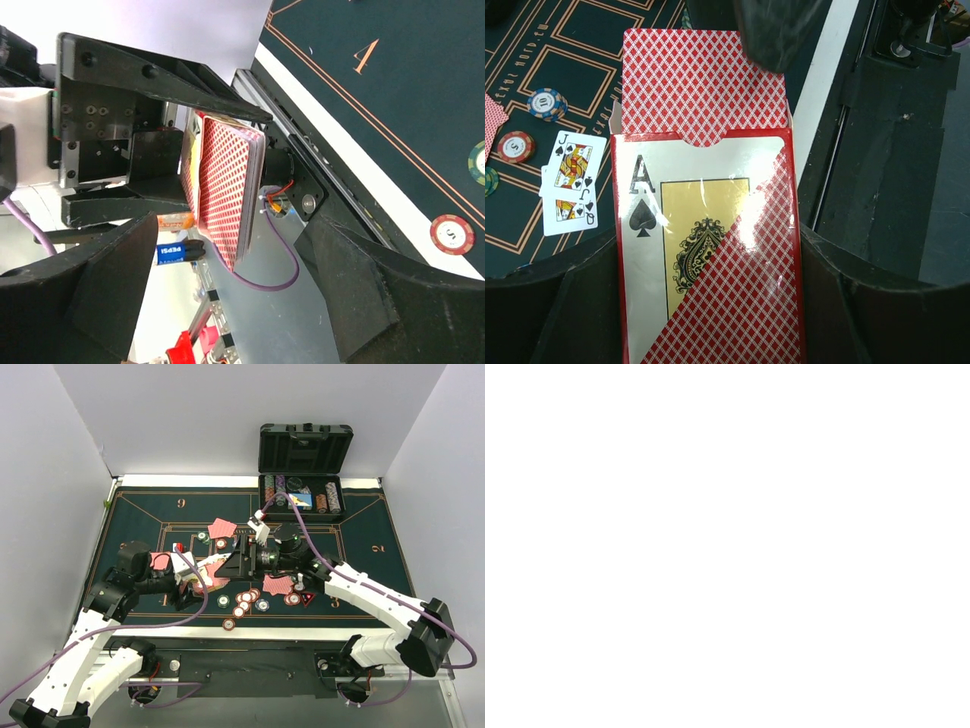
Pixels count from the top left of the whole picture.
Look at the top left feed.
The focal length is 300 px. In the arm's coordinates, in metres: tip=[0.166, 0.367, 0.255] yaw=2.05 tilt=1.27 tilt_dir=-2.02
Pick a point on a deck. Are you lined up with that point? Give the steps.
Deck: pixel (227, 189)
Going straight down, the gripper lands at: (235, 218)
Error right in the picture ≈ 0.000 m
Error up in the picture ≈ 0.015 m
Picture right, in the arm's axes = (cos(yaw), sin(yaw)) = (cos(2.05), sin(2.05)) = (-0.461, 0.887)
Picture up, in the arm's axes = (-sin(yaw), cos(yaw)) = (-0.887, -0.461)
Move = error right × picture right + error up × picture up = 0.000 × (-0.461, 0.887) + 0.015 × (-0.887, -0.461) = (-0.013, -0.007) m
New position = tip + move = (0.166, 0.367) + (-0.013, -0.007) = (0.153, 0.360) m
Length of the move = √((-0.013)² + (-0.007)²) = 0.015 m
Lined up (within 0.02 m)? 0.015 < 0.02, so yes
